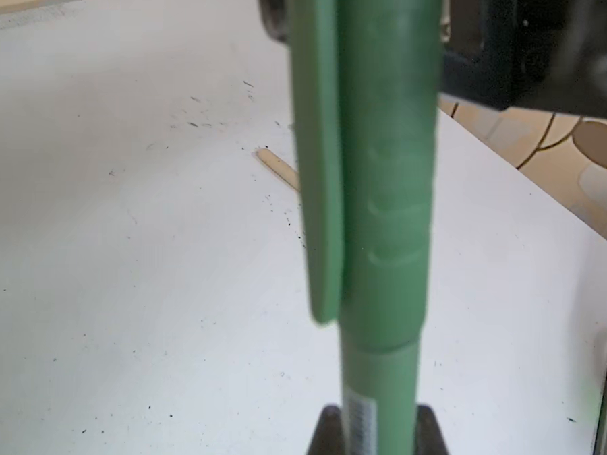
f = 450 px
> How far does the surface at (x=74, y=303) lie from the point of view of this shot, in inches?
14.3 in
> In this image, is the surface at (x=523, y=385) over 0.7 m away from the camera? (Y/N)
N
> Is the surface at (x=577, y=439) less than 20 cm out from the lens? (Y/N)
N
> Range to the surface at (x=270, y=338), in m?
0.381 m
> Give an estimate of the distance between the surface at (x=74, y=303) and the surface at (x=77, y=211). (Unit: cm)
7.7 cm
